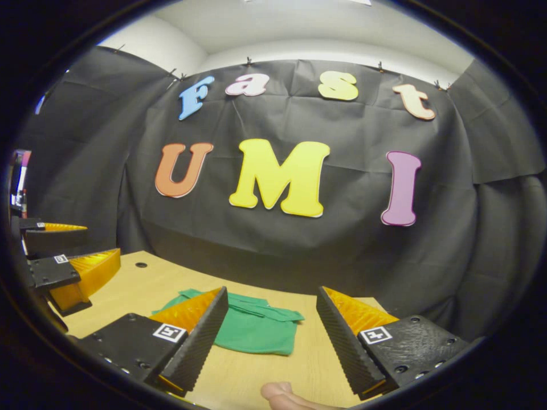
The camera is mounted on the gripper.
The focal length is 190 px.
the spot at [252, 245] depth (from camera) (cm) = 64.5
depth of the spot at [329, 188] (cm) = 62.0
the spot at [347, 172] camera range (cm) = 61.4
dist the spot at [320, 77] to the spot at [252, 245] (cm) = 96.4
